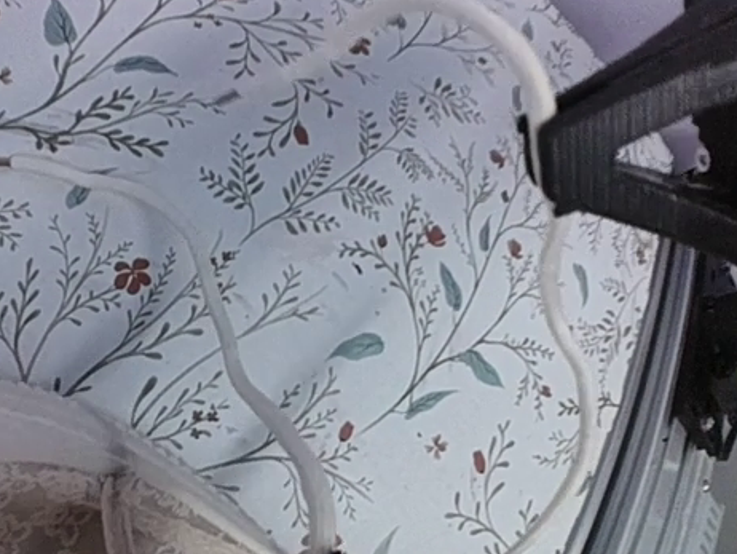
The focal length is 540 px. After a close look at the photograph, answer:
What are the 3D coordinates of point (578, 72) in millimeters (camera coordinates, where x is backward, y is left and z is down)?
(-416, -178, -172)

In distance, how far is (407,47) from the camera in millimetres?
304

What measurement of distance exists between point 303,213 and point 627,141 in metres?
0.15

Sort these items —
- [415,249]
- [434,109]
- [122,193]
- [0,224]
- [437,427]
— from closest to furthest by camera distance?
[0,224] → [122,193] → [437,427] → [415,249] → [434,109]

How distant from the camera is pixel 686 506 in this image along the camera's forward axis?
0.32 metres

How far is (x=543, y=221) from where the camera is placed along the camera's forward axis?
0.32 m

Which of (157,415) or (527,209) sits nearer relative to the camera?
(157,415)

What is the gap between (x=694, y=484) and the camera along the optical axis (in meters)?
0.33

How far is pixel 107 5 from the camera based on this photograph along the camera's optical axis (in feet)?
0.69

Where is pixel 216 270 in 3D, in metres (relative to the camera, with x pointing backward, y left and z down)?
(-0.199, 0.057, -0.003)

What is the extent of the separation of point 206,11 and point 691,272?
403 millimetres

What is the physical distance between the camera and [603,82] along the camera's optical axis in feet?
0.31

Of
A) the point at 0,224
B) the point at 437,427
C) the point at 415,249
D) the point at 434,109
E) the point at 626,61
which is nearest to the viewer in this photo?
the point at 626,61

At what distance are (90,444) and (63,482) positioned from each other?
1.2 cm

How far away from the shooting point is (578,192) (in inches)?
3.91

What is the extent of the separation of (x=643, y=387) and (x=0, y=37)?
0.40m

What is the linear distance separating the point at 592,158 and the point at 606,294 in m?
0.26

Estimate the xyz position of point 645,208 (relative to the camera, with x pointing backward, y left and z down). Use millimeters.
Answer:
(-100, -56, -14)

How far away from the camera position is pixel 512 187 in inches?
12.19

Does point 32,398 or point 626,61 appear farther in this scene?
point 32,398

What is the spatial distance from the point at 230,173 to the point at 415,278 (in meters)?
0.10

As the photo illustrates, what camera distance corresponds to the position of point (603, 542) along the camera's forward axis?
264 mm

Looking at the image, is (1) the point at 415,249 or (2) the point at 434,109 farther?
(2) the point at 434,109
